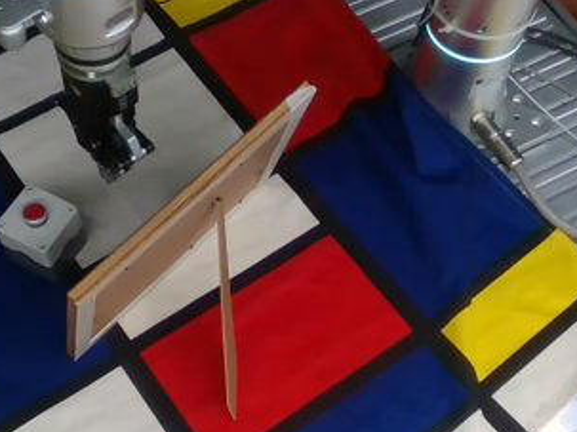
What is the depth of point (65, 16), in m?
0.71
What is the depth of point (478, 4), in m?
1.00
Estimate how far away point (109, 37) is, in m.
0.74
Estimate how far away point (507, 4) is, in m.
0.99
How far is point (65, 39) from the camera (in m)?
0.73
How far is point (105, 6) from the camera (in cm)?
70.8
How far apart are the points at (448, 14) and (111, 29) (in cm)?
47.9
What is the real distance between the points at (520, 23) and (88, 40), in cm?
55.3
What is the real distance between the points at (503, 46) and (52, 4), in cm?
58.7
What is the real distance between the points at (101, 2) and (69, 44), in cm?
5.5
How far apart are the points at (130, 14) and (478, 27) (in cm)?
47.5
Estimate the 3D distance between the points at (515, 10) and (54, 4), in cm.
55.7
